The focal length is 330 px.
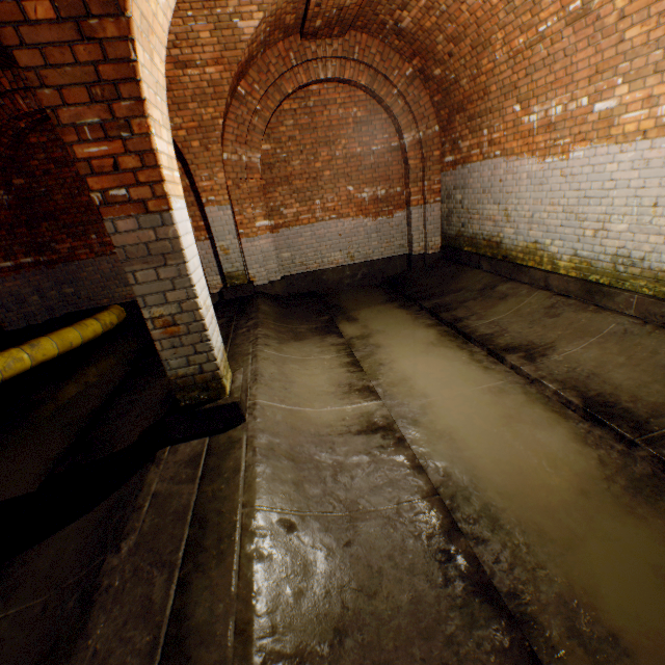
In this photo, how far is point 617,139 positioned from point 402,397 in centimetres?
368

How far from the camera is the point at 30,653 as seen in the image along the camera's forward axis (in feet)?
5.71

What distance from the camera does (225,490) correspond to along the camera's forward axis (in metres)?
2.28

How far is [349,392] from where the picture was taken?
3773mm

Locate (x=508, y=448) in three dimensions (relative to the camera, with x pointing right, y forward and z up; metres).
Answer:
(1.53, 2.89, -1.01)

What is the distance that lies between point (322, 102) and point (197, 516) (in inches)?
293

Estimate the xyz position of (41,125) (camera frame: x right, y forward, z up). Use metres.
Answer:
(-5.43, 6.19, 3.86)

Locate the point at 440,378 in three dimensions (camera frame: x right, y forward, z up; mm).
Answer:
(1300, 4020, -559)

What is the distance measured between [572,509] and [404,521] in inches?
46.4

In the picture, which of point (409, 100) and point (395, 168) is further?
point (395, 168)

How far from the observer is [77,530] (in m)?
2.49

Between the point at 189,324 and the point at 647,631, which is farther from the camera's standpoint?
the point at 189,324

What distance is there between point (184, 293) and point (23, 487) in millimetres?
2750

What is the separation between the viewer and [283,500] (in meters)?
2.26

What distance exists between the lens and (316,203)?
7375mm

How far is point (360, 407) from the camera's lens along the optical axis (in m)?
3.48

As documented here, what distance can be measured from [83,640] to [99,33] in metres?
3.14

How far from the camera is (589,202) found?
4.12 metres

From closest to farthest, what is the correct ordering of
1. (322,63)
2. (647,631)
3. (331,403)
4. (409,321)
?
(647,631), (331,403), (409,321), (322,63)

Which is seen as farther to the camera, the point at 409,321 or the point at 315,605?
the point at 409,321

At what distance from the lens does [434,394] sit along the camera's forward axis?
12.3ft

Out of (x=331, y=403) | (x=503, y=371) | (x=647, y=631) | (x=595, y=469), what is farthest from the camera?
(x=503, y=371)

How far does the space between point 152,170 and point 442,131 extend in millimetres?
6468
